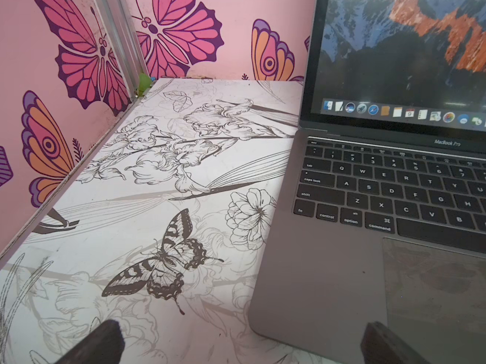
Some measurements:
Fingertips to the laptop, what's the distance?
7.2 in

